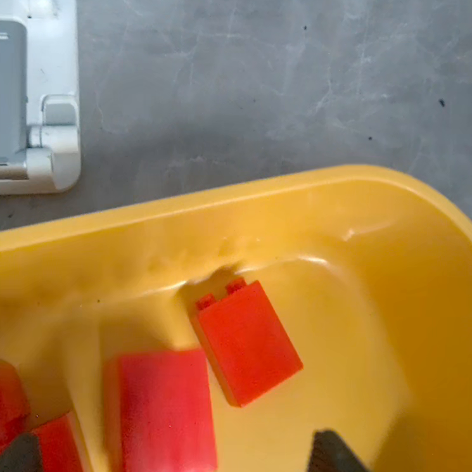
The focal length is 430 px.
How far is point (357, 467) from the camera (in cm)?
7.9
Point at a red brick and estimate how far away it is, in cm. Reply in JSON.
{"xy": [165, 417], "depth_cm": 15.1}
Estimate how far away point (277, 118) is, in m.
0.231
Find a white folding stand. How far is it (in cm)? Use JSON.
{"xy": [3, 84], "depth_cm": 18.5}
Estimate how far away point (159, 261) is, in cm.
17.0
